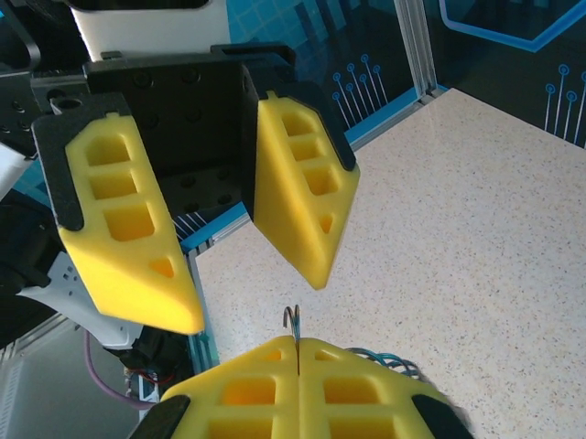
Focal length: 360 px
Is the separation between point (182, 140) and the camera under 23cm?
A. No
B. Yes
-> B
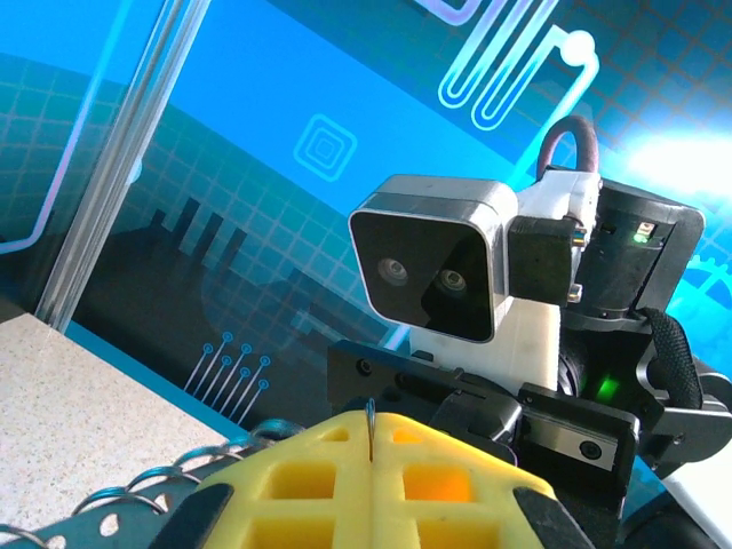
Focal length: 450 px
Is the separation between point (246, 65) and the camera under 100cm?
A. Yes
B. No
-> A
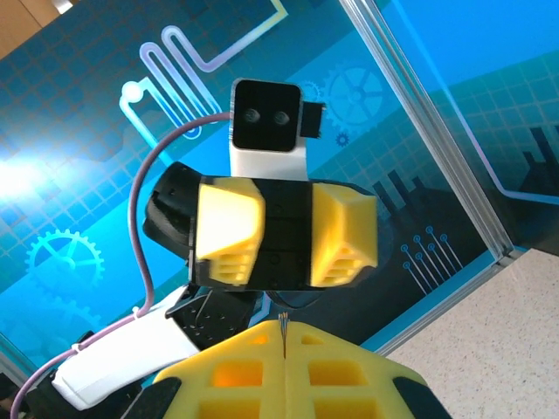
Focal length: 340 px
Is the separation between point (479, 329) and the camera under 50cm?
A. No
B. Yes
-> A
